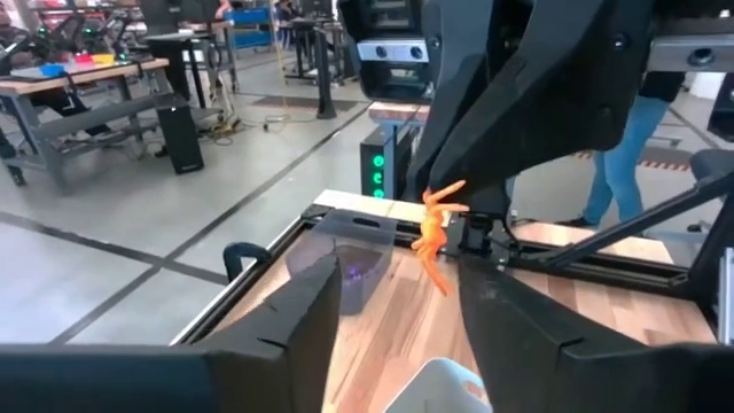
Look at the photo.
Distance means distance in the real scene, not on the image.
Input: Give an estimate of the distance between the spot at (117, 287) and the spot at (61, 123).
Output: 1.66 m.
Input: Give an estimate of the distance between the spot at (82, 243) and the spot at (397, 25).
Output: 2.86 m.
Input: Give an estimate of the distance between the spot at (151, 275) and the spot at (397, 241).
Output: 1.81 m.
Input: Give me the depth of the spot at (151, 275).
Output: 2.04 m.
